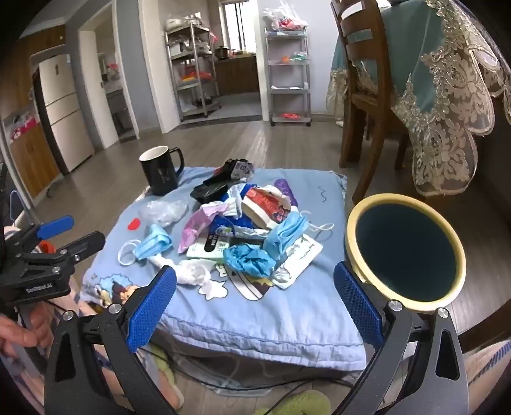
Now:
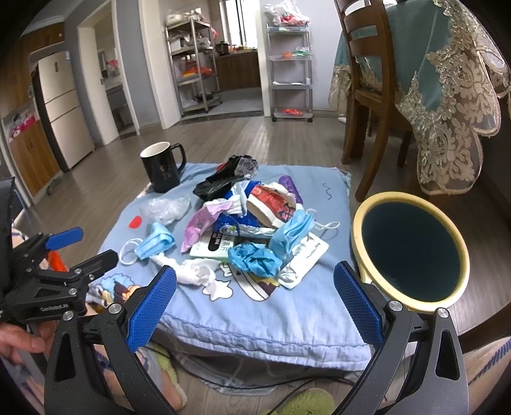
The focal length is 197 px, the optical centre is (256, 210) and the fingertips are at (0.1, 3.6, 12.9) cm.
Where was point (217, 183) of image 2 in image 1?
[214, 186]
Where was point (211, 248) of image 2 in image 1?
[207, 249]
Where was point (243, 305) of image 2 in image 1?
[237, 304]
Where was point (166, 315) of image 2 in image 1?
[163, 314]
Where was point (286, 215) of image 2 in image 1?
[281, 217]
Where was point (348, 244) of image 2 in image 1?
[342, 245]
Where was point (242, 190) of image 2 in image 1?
[238, 193]
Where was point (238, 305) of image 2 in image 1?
[233, 304]
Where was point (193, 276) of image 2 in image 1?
[189, 276]
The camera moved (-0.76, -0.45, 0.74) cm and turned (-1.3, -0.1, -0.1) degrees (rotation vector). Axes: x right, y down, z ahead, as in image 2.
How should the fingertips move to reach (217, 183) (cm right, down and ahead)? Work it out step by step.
In image 1: (214, 186)
Lens distortion: small
With the camera's turn undone = (214, 186) rotated by (1.3, 0.1, 0.1) degrees = (214, 181)
Disparity in x = 214 - 217 = -3 px, too small to triangulate
Estimated depth ≈ 36.3 cm
Right of the camera ≈ -7.2 cm
Down from the camera ≈ -5.2 cm
From the fingertips = (right, down, depth) - fingertips = (-7.2, -5.2, 36.3) - (0.1, 3.6, 12.9) = (-7.3, -8.8, 23.4) cm
Between the fingers? no
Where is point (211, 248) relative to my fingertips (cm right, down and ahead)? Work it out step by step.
In image 1: (207, 249)
Lens distortion: small
With the camera's turn undone = (207, 249) rotated by (1.3, 0.1, 0.1) degrees = (208, 244)
Disparity in y = 244 - 248 = -4 px, too small to triangulate
Estimated depth ≈ 30.7 cm
Right of the camera ≈ -7.2 cm
Down from the camera ≈ 6.1 cm
From the fingertips = (right, down, depth) - fingertips = (-7.2, 6.1, 30.7) - (0.1, 3.6, 12.9) = (-7.3, 2.5, 17.8) cm
Between the fingers? no
